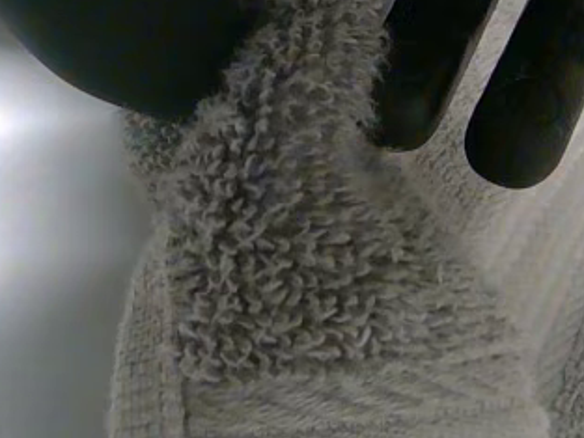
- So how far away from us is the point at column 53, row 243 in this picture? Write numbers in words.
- fourteen centimetres
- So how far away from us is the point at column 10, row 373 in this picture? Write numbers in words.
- thirteen centimetres
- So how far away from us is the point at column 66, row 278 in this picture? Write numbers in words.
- fourteen centimetres
